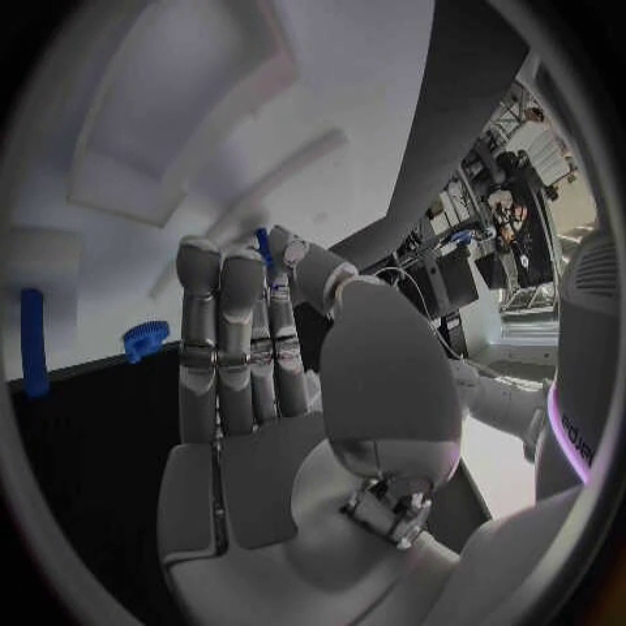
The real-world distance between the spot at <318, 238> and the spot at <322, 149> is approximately 111 mm.
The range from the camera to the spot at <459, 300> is 882 mm.
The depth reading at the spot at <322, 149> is 80 mm.
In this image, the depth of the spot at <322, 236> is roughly 192 mm.
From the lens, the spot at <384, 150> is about 98 mm away.
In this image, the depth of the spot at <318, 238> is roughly 191 mm.
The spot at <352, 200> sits 147 mm from the camera.
